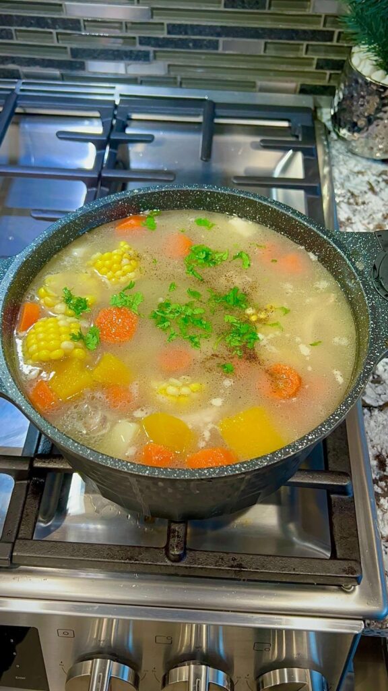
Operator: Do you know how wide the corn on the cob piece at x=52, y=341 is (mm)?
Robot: roughly 45mm
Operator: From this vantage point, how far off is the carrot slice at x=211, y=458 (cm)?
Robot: roughly 59.5cm
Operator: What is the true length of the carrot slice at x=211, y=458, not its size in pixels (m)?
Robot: roughly 0.035m
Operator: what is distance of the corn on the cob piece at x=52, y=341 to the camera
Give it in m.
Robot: roughly 0.638m
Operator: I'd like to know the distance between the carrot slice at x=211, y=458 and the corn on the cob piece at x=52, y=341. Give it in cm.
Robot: roughly 15.2cm
